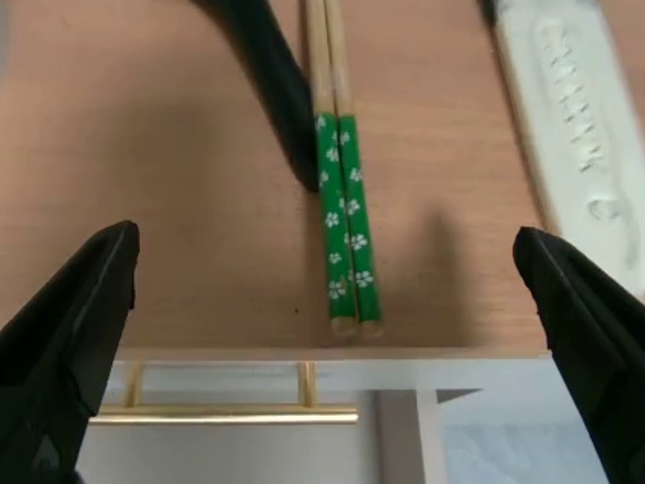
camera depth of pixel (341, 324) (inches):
6
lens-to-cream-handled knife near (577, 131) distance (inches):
8
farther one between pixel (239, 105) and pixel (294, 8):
pixel (294, 8)
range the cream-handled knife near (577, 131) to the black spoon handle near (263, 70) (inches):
5
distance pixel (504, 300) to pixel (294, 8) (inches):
7
